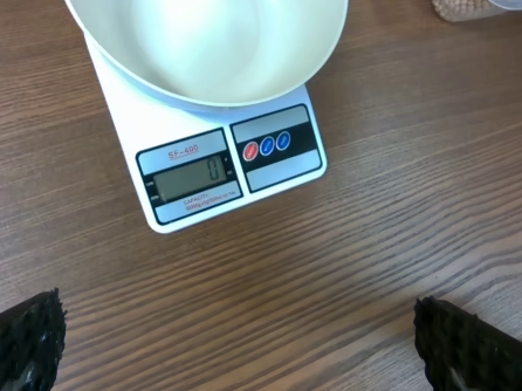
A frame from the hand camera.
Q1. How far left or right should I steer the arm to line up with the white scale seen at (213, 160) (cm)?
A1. left by 2.7cm

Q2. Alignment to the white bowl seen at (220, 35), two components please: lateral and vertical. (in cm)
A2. left by 2.1cm; up by 4.5cm

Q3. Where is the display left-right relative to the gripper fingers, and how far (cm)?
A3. left by 4.0cm

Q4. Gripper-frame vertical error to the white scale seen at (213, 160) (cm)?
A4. down by 4.0cm

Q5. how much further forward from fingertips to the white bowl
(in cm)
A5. 22.7cm

